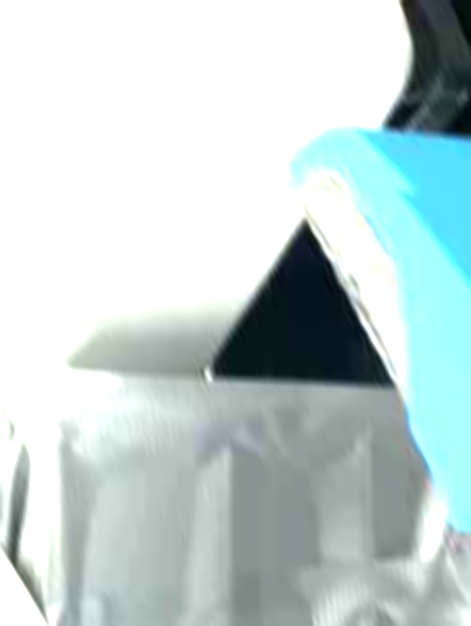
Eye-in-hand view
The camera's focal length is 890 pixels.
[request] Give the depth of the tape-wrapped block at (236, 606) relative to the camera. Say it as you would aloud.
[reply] Eight inches
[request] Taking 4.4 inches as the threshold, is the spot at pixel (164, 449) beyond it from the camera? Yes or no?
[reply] Yes
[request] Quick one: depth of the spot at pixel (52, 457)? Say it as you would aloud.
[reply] Seven inches
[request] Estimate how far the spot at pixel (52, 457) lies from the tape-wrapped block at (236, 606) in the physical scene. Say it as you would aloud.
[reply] Two inches
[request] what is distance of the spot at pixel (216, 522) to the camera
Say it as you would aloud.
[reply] Eight inches
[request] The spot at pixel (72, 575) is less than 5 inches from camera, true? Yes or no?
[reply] No
